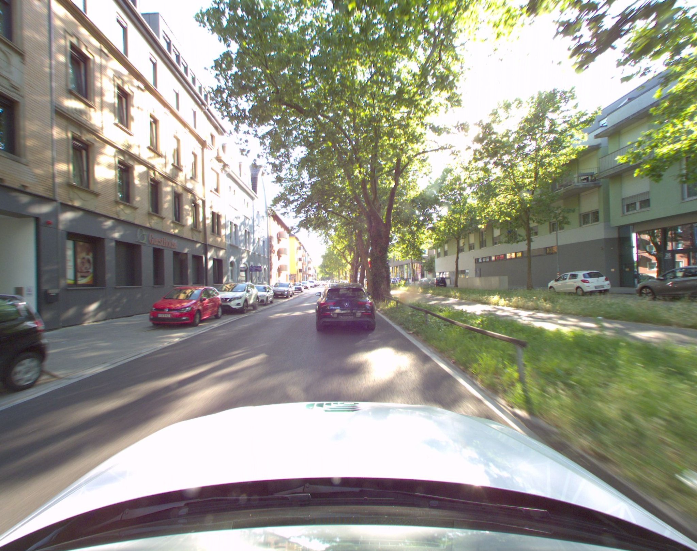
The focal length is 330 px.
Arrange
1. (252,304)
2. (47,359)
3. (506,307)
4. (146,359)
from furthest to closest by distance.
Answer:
(252,304) > (506,307) > (146,359) > (47,359)

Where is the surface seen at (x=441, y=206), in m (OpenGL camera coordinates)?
(7.76, 5.79, -28.72)

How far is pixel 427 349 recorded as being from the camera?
7445 mm

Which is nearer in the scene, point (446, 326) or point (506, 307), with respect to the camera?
point (446, 326)

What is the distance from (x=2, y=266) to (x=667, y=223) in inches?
1302

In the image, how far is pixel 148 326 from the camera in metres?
11.6

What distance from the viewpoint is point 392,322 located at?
39.1 ft

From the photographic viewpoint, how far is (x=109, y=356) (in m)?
7.11

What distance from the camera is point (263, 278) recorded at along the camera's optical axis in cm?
4233

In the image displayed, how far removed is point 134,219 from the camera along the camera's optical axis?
49.0ft

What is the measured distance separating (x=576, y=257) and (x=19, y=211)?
35622 mm

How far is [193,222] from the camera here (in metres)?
22.2

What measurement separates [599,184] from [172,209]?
30.6m

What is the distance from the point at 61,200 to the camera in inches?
428

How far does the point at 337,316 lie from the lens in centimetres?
855

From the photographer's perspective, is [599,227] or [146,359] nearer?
[146,359]

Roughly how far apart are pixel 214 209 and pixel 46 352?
21576mm

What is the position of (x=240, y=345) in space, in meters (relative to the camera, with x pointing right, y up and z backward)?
(-2.68, -1.71, -7.97)

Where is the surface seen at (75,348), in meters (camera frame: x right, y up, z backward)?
(-6.65, -1.76, -7.61)

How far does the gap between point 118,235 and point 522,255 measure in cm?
3755

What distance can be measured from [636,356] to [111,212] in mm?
16885

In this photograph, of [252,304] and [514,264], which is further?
[514,264]

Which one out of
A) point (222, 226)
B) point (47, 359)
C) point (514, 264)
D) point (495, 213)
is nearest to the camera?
point (47, 359)
